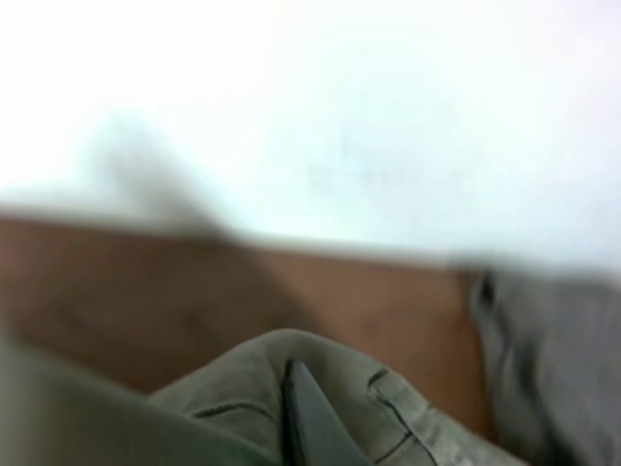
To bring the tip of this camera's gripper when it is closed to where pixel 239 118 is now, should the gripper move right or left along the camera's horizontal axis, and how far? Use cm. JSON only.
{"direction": "left", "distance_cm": 5.0}

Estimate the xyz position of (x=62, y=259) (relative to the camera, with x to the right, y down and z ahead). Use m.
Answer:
(-0.243, 0.026, 0.391)

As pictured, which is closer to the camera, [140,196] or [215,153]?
[215,153]

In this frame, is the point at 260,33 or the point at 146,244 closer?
the point at 260,33

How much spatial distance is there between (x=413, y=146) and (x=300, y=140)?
108 millimetres

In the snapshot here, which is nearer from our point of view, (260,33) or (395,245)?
(260,33)

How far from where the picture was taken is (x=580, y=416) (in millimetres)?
453

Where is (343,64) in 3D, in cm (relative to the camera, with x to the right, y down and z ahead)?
(2.4, -12.8, 32.0)

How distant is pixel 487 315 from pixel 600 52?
0.294 metres

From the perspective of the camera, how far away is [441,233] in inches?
20.59

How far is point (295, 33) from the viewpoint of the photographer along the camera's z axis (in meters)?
0.294

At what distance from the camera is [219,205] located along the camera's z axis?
0.431 metres

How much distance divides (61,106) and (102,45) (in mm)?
68

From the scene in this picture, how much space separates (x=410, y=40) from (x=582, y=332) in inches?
16.33

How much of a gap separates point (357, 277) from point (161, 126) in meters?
0.295

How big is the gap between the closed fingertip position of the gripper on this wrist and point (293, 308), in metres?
0.370

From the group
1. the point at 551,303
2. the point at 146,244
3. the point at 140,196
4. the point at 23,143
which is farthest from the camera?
the point at 551,303

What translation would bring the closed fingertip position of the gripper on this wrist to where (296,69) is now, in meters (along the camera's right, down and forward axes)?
(-0.002, -0.158, 0.223)

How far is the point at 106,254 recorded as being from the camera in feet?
1.355

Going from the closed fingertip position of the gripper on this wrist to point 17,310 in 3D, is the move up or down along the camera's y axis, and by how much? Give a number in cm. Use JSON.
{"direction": "down", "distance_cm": 3.4}

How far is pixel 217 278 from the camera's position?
446 millimetres

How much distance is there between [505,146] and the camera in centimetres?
41.6

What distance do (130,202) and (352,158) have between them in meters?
0.224

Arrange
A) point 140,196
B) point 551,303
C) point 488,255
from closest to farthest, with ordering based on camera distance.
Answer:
1. point 140,196
2. point 551,303
3. point 488,255

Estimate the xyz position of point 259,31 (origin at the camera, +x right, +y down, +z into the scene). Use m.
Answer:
(-0.036, -0.140, 0.290)

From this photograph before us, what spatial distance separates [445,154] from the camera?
415 millimetres

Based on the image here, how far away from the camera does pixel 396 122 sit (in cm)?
37.3
